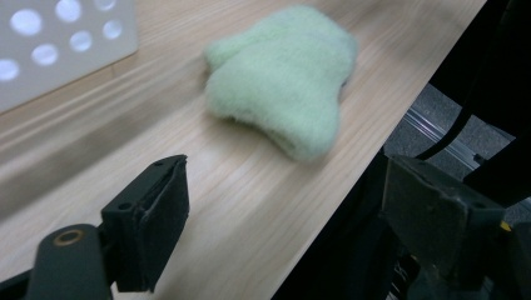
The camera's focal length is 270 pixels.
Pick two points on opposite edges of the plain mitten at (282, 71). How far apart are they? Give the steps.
Actual size ≈ 7.5 cm
Endpoints: (223, 39), (339, 102)
Apparent size = √((339 - 223)² + (102 - 39)²) = 132 px
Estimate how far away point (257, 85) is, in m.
0.124
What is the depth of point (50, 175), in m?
0.109
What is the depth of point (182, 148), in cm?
12.9
